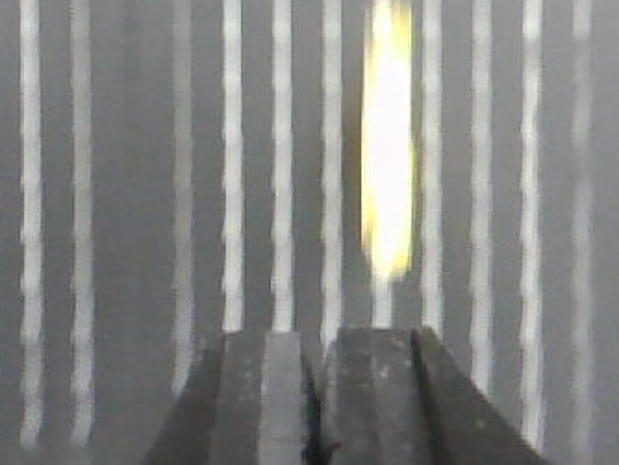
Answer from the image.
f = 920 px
**Question:** Need depth of the spot at pixel (391, 267) from the camera. Measure in centimetres.
**Answer:** Around 29.8 cm.

**Question:** Looking at this photo, what's the depth of the spot at pixel (319, 171)? Measure in centimetres.
**Answer:** 29.4 cm from the camera.

**Question:** Please tell me whether the spot at pixel (399, 432) or the spot at pixel (65, 2) is farther from the camera.
**Answer:** The spot at pixel (65, 2) lies farther out.

**Question:** Are the camera and the spot at pixel (214, 87) less than 20 cm apart?
**Answer:** nope

**Question:** How much distance separates the camera from the spot at pixel (330, 276)? Measure in centimetres.
**Answer:** Estimated at 29.9 cm.

**Question:** Estimate the distance between the camera and the spot at pixel (34, 119). Measure in centimetres.
**Answer:** Depth: 29.3 cm.

**Question:** How far from the spot at pixel (319, 171) is the spot at pixel (214, 87)? Measure in centimetres.
**Answer:** About 4.3 cm.

